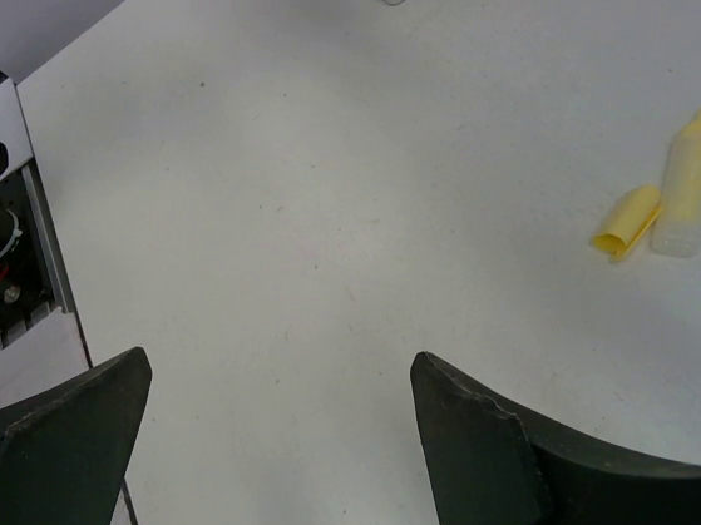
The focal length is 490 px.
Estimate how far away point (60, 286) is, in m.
0.46
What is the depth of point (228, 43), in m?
0.52
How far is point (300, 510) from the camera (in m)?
0.30
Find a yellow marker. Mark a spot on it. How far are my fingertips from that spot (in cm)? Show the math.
Where the fingertips would meet: pixel (279, 362), depth ≈ 14.9 cm
Yellow marker: pixel (635, 212), depth ≈ 27.8 cm
Ahead = object depth − fingertip depth = 27.8 − 14.9 = 12.9 cm
Right of the fingertips ≈ 19.8 cm
Down from the fingertips ≈ -7.1 cm
Total distance = √(ahead² + right² + down²) = √(12.9² + 19.8² + (-7.1)²) = 24.7 cm
